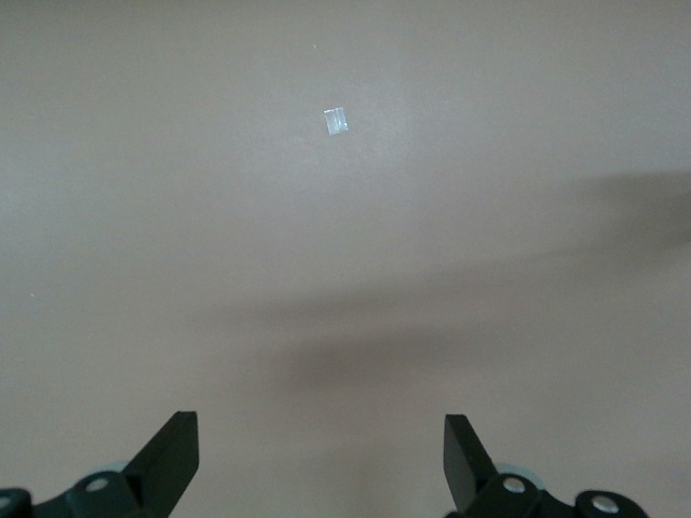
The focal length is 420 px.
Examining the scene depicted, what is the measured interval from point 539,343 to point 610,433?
16.6 centimetres

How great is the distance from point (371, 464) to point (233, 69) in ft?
1.815

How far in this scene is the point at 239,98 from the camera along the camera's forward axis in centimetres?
51.4

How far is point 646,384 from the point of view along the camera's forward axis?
0.557 meters

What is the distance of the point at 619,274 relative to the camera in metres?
0.535

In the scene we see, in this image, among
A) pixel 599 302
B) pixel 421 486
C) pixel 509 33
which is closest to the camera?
pixel 509 33

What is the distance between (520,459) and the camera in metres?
0.578

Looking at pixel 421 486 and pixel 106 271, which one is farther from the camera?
pixel 421 486

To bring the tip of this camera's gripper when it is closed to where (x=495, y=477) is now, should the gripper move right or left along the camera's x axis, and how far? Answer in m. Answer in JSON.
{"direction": "right", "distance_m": 0.049}

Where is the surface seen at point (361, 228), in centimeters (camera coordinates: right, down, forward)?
(1.6, -4.5, 53.5)

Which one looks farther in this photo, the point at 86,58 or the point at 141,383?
the point at 141,383

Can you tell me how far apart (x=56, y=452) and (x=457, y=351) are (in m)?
0.586

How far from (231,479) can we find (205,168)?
43.5 cm

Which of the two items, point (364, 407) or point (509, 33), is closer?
point (509, 33)

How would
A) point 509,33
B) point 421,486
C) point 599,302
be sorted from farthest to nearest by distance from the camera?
point 421,486
point 599,302
point 509,33

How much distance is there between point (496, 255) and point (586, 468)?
0.332 metres

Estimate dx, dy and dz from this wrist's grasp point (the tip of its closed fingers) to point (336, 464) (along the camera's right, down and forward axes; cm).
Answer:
(-0.7, 22.1, 42.2)

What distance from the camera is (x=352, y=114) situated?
514 millimetres

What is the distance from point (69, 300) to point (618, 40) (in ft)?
2.518

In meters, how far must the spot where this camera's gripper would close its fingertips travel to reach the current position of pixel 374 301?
0.387

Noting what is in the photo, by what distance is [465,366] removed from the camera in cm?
55.9

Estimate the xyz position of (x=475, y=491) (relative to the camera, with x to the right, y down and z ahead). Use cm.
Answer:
(3.5, 6.3, 11.4)

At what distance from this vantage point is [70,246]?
54.9 cm

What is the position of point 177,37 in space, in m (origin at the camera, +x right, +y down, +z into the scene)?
(-0.208, -0.276, 0.504)

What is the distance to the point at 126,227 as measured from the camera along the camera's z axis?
1.780ft

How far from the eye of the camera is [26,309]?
564 millimetres

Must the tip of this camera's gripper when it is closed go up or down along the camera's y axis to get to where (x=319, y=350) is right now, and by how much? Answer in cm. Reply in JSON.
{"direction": "down", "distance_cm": 5.4}
